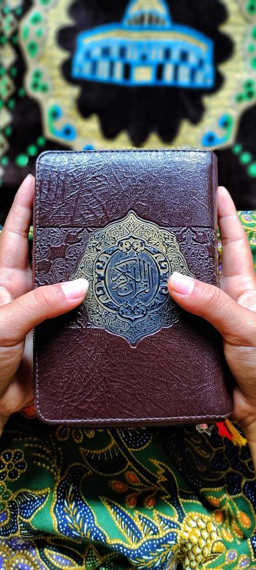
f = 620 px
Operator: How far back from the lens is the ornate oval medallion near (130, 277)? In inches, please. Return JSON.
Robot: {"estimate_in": 14.5}
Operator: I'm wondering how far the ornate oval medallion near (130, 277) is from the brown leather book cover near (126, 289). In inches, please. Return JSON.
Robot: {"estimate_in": 0.3}
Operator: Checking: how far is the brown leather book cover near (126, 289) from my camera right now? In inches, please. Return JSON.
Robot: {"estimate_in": 14.5}
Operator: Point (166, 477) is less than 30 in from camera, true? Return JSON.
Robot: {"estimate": true}
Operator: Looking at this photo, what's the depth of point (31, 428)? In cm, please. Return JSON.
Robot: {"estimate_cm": 42.2}
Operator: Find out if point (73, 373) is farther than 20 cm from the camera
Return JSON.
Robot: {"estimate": true}
